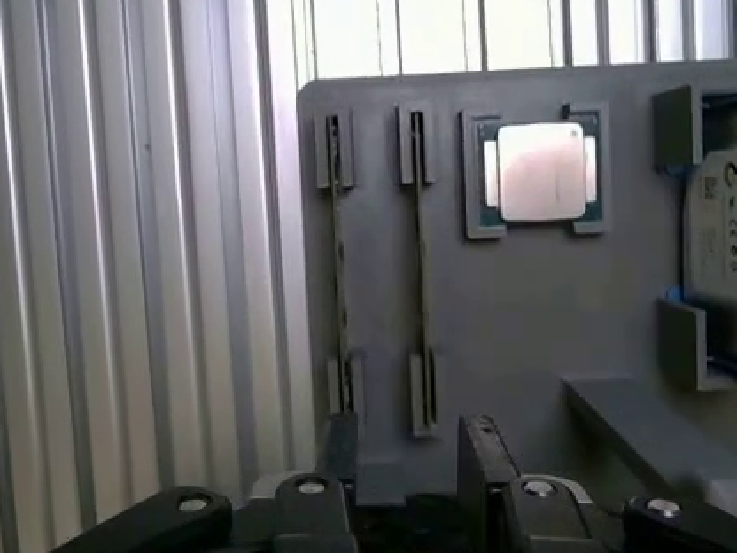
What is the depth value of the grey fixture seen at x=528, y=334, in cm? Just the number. 32.6
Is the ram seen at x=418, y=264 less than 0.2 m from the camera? no
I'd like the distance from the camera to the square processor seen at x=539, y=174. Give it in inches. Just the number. 12.0
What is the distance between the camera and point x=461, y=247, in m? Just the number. 0.321
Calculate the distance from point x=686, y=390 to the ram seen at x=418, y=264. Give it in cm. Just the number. 13.8
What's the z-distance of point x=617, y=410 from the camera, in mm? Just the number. 286
